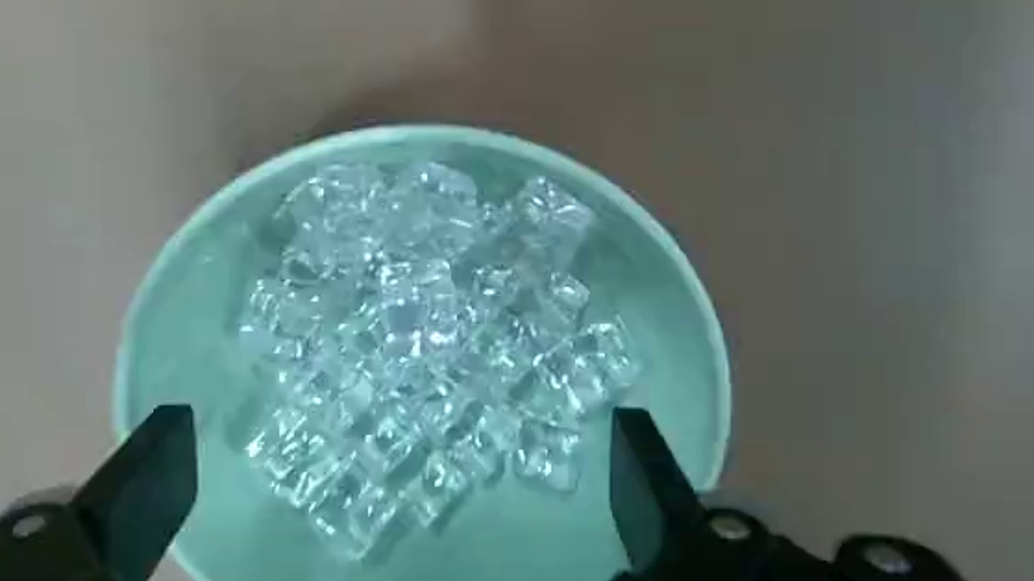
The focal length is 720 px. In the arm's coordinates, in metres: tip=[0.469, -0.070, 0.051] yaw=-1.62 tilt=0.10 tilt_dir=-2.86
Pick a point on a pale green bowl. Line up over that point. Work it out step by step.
Pale green bowl: pixel (522, 554)
Going straight down, the gripper lands at: (411, 343)
Error right in the picture ≈ 0.029 m
Error up in the picture ≈ -0.054 m
Picture right, in the arm's axes = (cos(yaw), sin(yaw)) = (cos(-1.62), sin(-1.62)) = (-0.049, -0.999)
Picture up, in the arm's axes = (-sin(yaw), cos(yaw)) = (0.999, -0.049)
Move = error right × picture right + error up × picture up = 0.029 × (-0.049, -0.999) + (-0.054) × (0.999, -0.049) = (-0.055, -0.026) m
Target = tip + move = (0.469, -0.070) + (-0.055, -0.026) = (0.414, -0.096) m
Length of the move = √((-0.055)² + (-0.026)²) = 0.061 m
Already lined up (within 0.02 m)? 0.061 ≥ 0.02, so no
